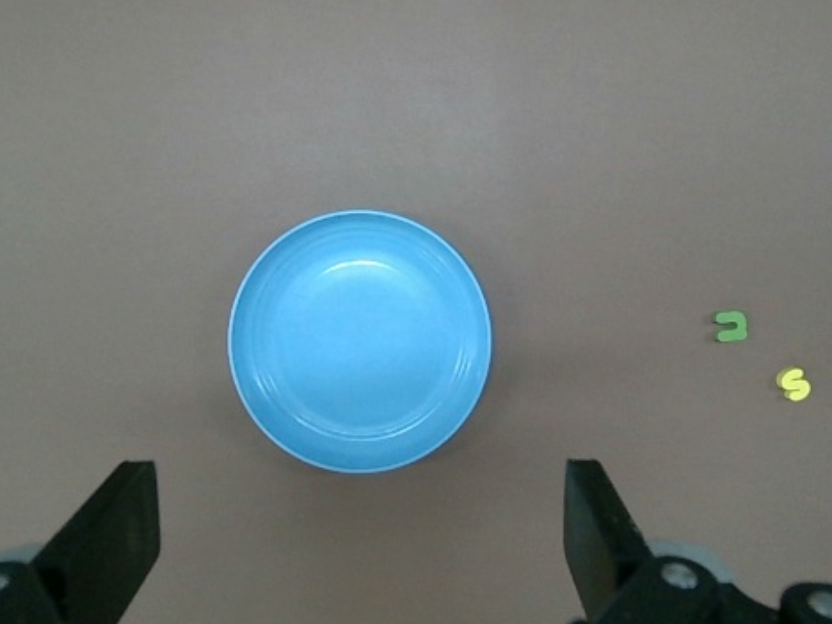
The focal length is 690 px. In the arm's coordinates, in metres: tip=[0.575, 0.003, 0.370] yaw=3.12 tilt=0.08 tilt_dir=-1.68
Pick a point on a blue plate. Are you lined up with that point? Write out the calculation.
Blue plate: at (360, 335)
Going straight down, the gripper lands at: (392, 290)
Error right in the picture ≈ -0.025 m
Error up in the picture ≈ -0.035 m
Picture right, in the arm's axes = (cos(yaw), sin(yaw)) = (cos(3.12), sin(3.12)) = (-1.000, 0.022)
Picture up, in the arm's axes = (-sin(yaw), cos(yaw)) = (-0.022, -1.000)
Move = error right × picture right + error up × picture up = -0.025 × (-1.000, 0.022) + (-0.035) × (-0.022, -1.000) = (0.026, 0.034) m
Target = tip + move = (0.575, 0.003) + (0.026, 0.034) = (0.601, 0.037) m
Distance to move = √(0.026² + 0.034²) = 0.043 m
Lined up (within 0.02 m)? 0.043 ≥ 0.02, so no
